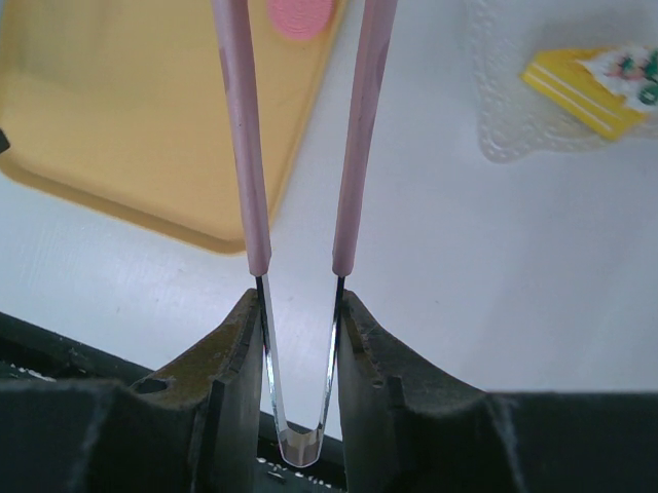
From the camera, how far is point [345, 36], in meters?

0.295 meters

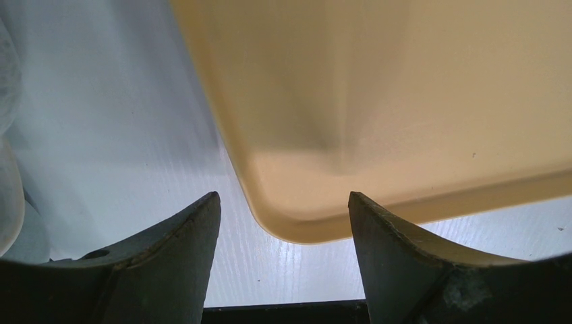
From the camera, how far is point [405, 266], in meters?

0.079 meters

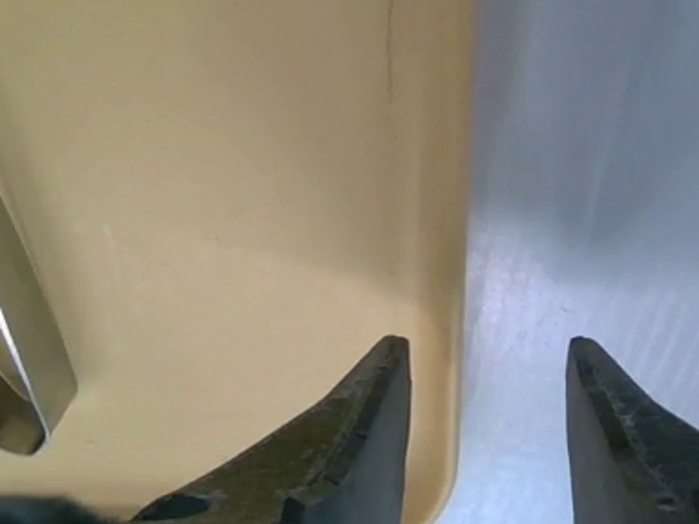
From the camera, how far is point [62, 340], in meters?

0.181 meters

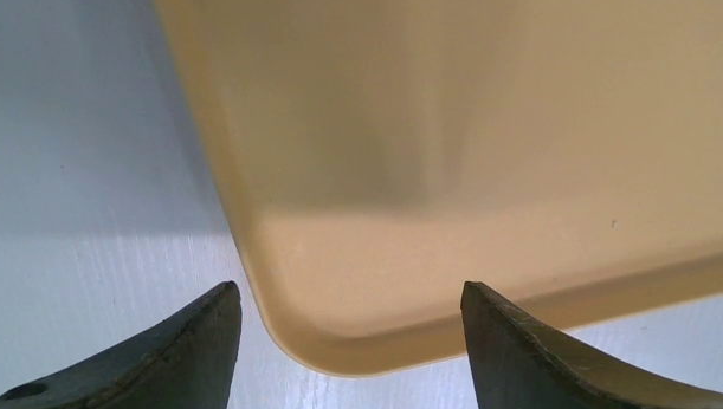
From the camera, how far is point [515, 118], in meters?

0.162 meters

